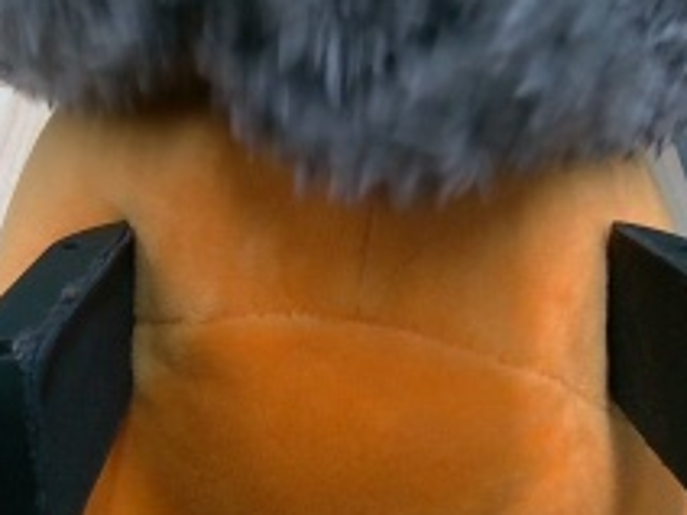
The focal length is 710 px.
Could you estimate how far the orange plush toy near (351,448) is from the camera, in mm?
83 millimetres or so.
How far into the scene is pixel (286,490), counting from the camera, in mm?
Around 84 millimetres.
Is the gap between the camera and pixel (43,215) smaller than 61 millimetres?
No
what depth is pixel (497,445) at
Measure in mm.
The camera is 83 millimetres from pixel (497,445).
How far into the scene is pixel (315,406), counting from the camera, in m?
That's 0.083 metres.
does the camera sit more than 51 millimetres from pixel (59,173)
Yes
